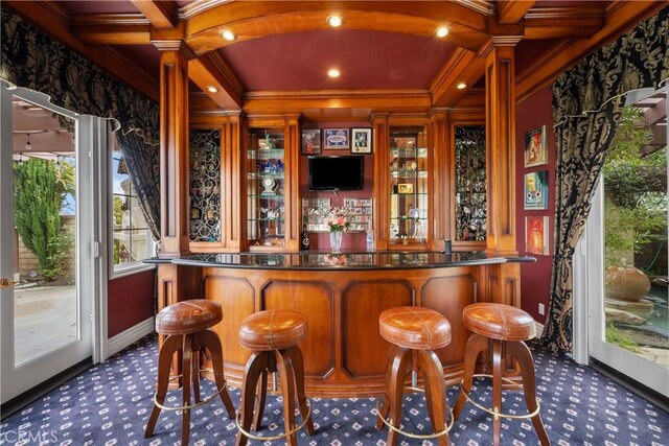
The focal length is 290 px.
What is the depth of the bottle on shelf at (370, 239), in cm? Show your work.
Endpoints: (369, 227), (370, 251)
Physical size: about 33.8 cm
Apparent size = sqrt((370 - 369)^2 + (251 - 227)^2) = 24 px
Distance = focal length * physical size / apparent size = 290 * 33.8 / 24 = 408.4 cm
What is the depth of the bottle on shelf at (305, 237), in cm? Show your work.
Endpoints: (304, 224), (304, 250)
Physical size: about 36.8 cm
Apparent size = 250 - 224 = 26 px
Distance = focal length * physical size / apparent size = 290 * 36.8 / 26 = 410.5 cm
